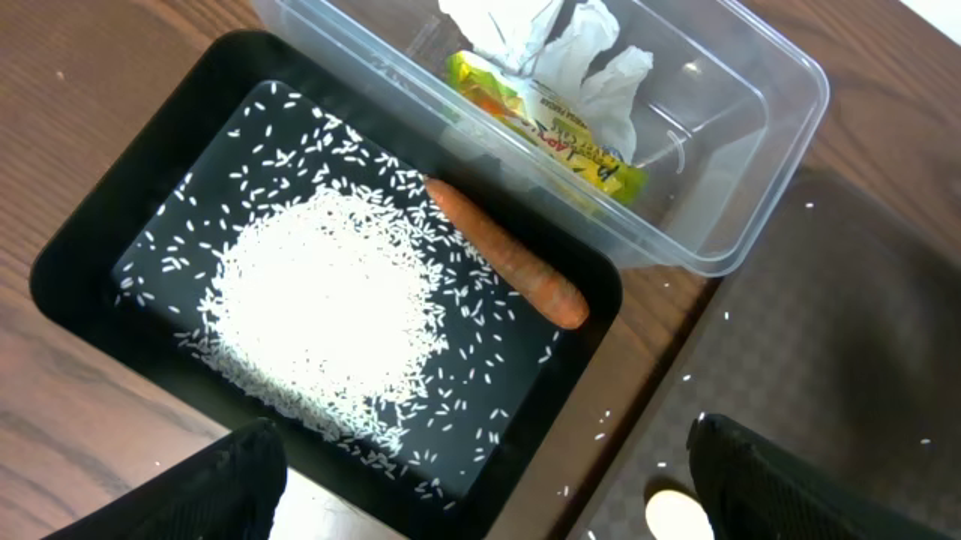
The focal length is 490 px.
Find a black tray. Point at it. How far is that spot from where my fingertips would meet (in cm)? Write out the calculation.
Where the fingertips would meet: at (479, 443), depth ~ 9.5 cm
Black tray: at (128, 324), depth ~ 27.9 cm
Ahead = object depth - fingertip depth = 27.9 - 9.5 = 18.4 cm
Right of the fingertips ~ -20.4 cm
Down from the fingertips ~ -0.3 cm
Straight-line distance = sqrt(ahead**2 + right**2 + down**2) = sqrt(18.4**2 + (-20.4)**2 + (-0.3)**2) = 27.5 cm
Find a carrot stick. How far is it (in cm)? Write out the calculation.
Location: (532, 276)
Opposite edges: (426, 187), (582, 320)
Size in the image = sqrt((582 - 426)**2 + (320 - 187)**2) = 205 px
True size ~ 12.6 cm
Distance = focal length * true size / size in the image = 490 * 12.6 / 205 = 30.1 cm
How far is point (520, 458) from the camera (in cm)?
28.2
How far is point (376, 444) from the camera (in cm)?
29.1
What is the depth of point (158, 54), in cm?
30.1
